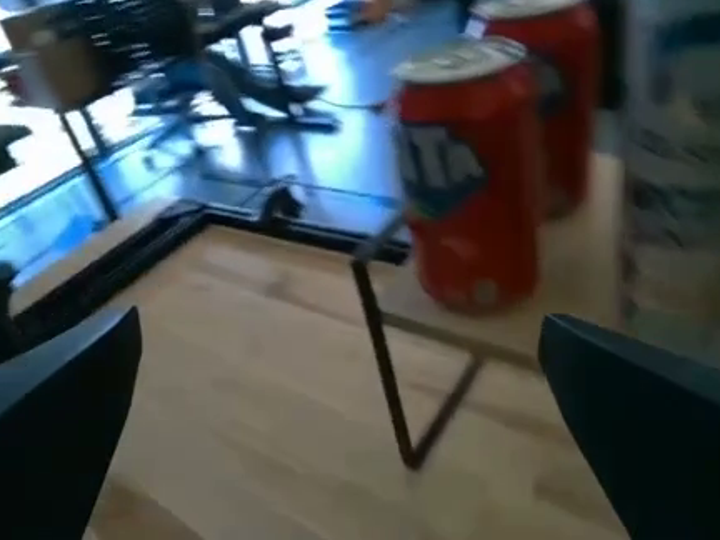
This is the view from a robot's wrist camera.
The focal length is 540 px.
Q: At a 4 cm opening, is the red canned beverage at (467, 129) too wide for the gripper fingers?
A: Yes.
Q: To land on the red can at (542, 15), should the red canned beverage at (467, 129) move up or down on screen?
A: Up.
Q: Should the red can at (542, 15) be moved right or left so that it lands in the horizontal middle of the photo?
A: Left.
